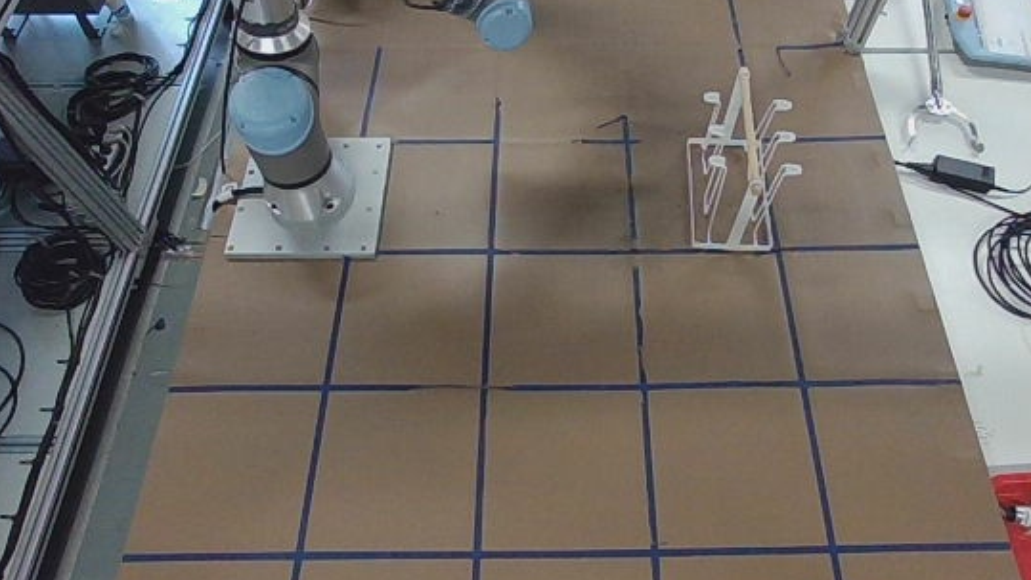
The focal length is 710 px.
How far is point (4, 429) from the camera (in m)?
1.707
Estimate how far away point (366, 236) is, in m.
1.184
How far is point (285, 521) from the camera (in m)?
0.968
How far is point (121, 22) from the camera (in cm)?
242.5
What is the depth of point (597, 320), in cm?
111.6
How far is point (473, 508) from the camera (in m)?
0.975
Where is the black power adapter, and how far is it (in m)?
(951, 169), 1.330 m
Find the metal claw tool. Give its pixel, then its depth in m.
(936, 106), 1.408 m
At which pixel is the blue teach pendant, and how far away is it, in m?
(997, 20), 1.518 m
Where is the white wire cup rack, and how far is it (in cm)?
(731, 188), 122.9 cm
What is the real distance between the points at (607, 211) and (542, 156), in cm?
16.7
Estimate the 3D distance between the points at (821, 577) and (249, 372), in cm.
86.6
